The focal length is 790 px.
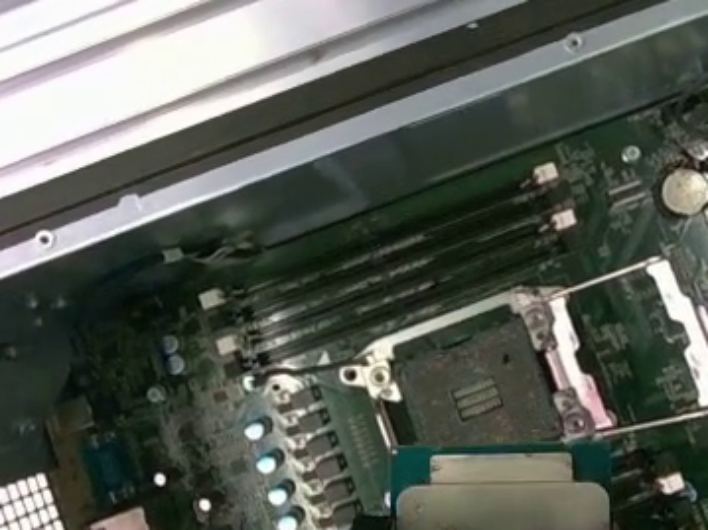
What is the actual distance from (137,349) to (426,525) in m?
0.225

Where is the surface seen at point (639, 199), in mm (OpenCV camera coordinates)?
(122, -28, 323)

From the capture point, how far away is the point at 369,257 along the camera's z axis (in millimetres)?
338

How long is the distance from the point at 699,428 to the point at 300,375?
0.170 metres

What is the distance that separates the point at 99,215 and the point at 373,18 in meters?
0.213

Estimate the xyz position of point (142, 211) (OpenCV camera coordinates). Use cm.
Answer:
(-5.1, -1.3, 19.8)

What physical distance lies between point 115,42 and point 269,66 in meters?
0.075

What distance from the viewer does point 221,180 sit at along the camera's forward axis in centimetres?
19.5

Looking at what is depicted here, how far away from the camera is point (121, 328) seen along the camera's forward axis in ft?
1.162

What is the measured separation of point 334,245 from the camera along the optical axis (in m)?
0.341

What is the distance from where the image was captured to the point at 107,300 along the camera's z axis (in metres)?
0.331

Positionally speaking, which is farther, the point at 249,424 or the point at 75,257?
the point at 249,424

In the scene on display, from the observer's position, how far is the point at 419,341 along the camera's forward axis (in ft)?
1.087

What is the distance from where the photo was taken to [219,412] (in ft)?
1.132

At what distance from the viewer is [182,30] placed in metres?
0.385

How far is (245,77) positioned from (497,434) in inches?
7.98

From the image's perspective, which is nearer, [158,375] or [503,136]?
[503,136]

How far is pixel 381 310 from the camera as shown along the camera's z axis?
0.336 m

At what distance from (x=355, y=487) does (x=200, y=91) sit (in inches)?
7.76

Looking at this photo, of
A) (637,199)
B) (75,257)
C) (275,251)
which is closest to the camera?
(75,257)

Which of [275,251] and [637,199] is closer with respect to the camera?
[637,199]

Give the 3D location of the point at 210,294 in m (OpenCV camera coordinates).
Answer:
(-0.058, 0.012, 0.331)

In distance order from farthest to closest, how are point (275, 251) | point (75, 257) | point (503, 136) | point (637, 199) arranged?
1. point (275, 251)
2. point (637, 199)
3. point (503, 136)
4. point (75, 257)
